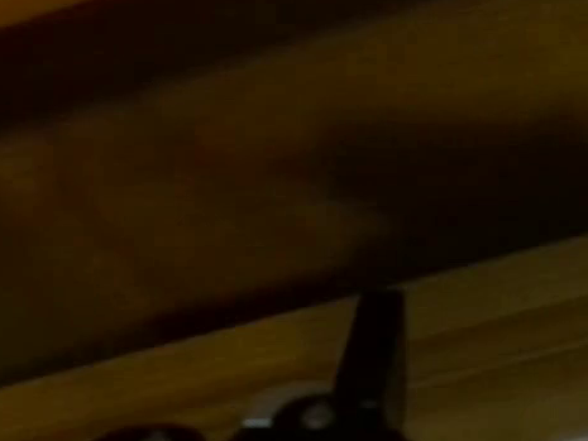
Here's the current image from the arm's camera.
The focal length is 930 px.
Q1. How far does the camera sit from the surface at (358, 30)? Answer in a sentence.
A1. The depth at the surface at (358, 30) is 41.7 cm.

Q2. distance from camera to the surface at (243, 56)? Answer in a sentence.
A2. From the lens, the surface at (243, 56) is about 43.1 cm away.

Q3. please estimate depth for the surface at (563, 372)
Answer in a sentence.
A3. The surface at (563, 372) lies at roughly 21.6 cm from the camera.

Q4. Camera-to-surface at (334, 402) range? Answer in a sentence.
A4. Measured from the camera, the surface at (334, 402) is 12.1 cm away.

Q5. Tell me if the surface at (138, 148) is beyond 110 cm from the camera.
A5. no

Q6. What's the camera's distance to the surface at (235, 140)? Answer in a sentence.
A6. The range from the camera to the surface at (235, 140) is 46.8 cm.

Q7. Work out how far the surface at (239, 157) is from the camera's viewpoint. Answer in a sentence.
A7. The surface at (239, 157) sits 47.5 cm from the camera.

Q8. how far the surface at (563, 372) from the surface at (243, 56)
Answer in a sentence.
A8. Taking depth into account, the surface at (563, 372) and the surface at (243, 56) are 25.7 cm apart.

